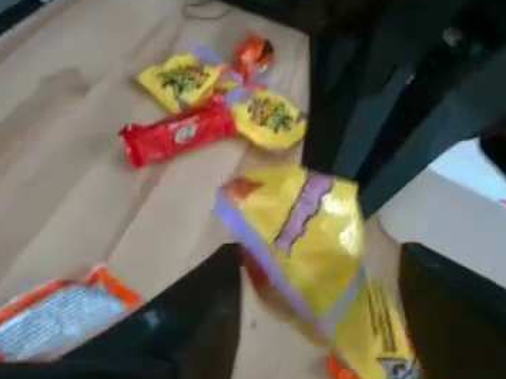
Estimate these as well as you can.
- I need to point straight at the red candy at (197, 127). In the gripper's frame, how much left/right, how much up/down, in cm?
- left: 8.0 cm; down: 2.4 cm
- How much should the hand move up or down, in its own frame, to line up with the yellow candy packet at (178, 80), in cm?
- up: 0.5 cm
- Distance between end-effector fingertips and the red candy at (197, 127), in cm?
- about 26.4 cm
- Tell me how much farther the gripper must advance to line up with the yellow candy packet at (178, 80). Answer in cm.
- about 29.9 cm
